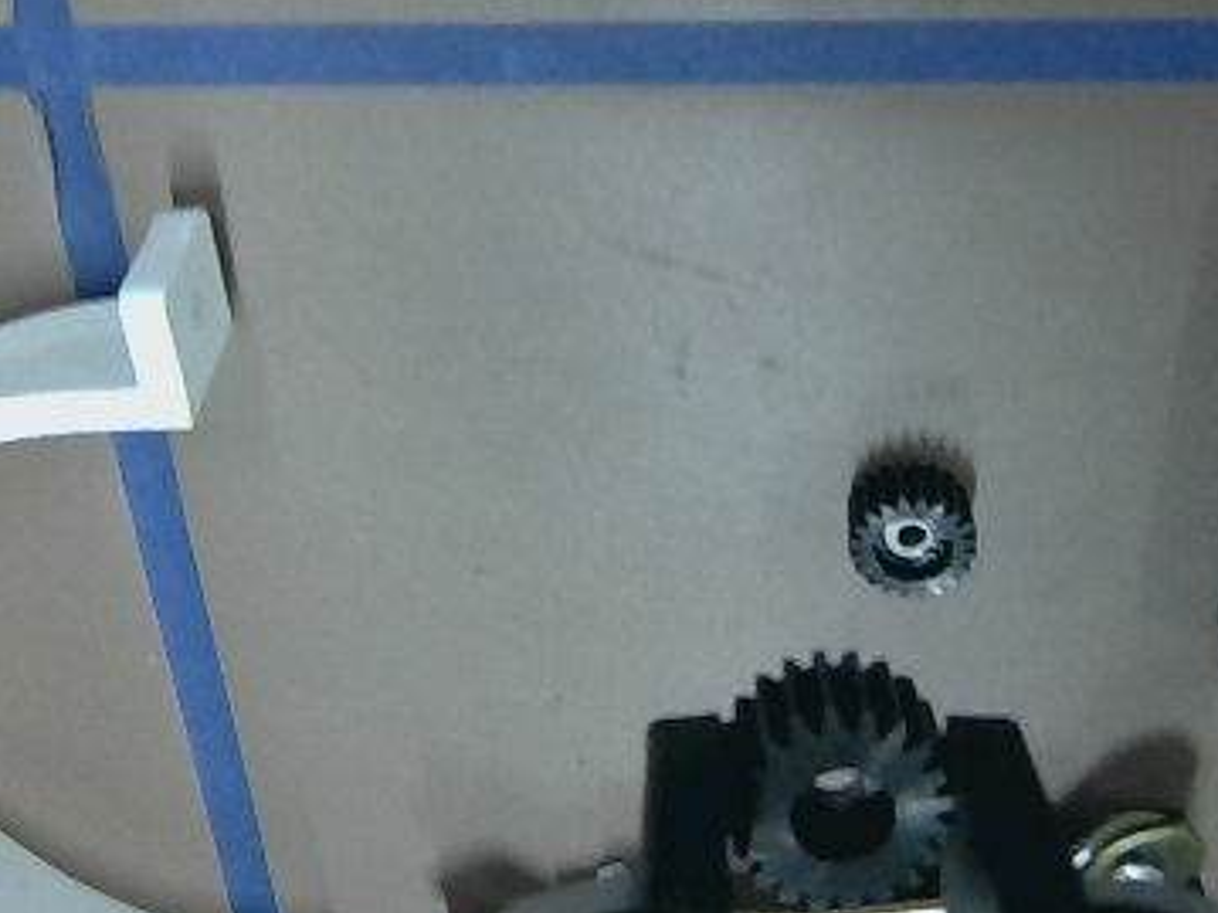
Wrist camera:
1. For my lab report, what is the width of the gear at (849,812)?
Approx. 1.8 cm.
